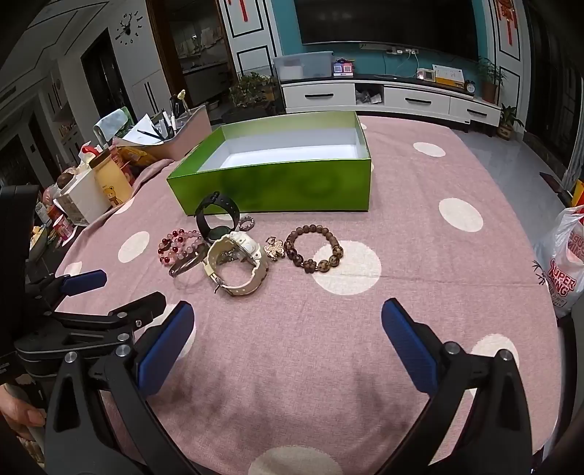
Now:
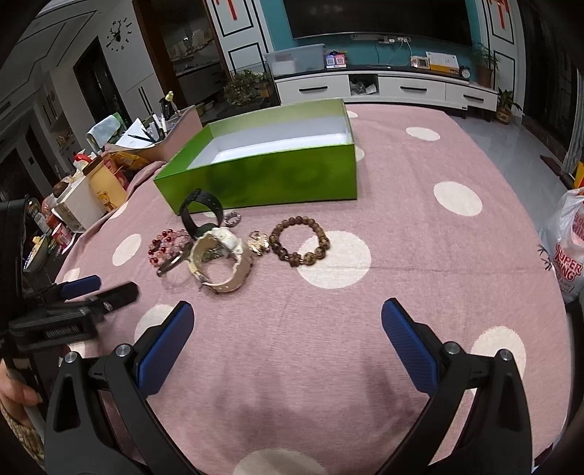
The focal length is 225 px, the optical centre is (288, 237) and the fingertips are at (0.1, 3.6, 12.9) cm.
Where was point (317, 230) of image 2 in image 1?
[330, 239]
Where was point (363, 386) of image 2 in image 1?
[373, 385]
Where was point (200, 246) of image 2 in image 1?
[216, 248]
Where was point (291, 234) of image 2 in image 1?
[305, 241]
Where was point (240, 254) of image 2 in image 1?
[258, 259]
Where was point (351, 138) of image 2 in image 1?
[367, 153]
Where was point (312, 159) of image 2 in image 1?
[326, 170]
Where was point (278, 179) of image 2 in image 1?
[291, 187]
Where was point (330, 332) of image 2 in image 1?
[344, 335]
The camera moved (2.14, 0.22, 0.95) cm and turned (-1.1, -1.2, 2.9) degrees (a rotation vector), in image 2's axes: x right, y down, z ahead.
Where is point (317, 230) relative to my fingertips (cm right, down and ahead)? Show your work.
Same point in image 1: (330, 239)
Lens distortion: small
With the camera's turn undone = (330, 239) rotated by (1.1, 1.2, -2.9) degrees = (335, 232)
Shift in x = 335 - 317 = 18 px
Pixels from centre = 335 - 288 = 47 px
Depth = (focal length * move right - pixels from centre * move ahead) / shift = (225 * 2.14 - 47 * 0.95) / 18 = (481.5 - 44.65) / 18 = 436.85 / 18 = 24.3 cm
Right of the camera = (x - centre x) * depth / focal length = (317 - 288) * 24.3 / 225 = 3.1 cm
Down from the camera = (y - centre y) * depth / focal length = (230 - 237) * 24.3 / 225 = -0.8 cm
From the fingertips = (right, down, depth) - fingertips = (3.1, -0.8, 24.3) - (0.1, 3.6, 12.9) = (3.0, -4.4, 11.4) cm
Would the fingertips close on that exact spot? no
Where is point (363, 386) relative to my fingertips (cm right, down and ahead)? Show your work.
Same point in image 1: (373, 385)
Lens distortion: too large to triangulate
Estimated depth ~ 13.0 cm
Right of the camera ~ 5.4 cm
Down from the camera ~ 10.7 cm
From the fingertips = (right, down, depth) - fingertips = (5.4, 10.7, 13.0) - (0.1, 3.6, 12.9) = (5.3, 7.1, 0.1) cm
Would the fingertips close on that exact spot? no
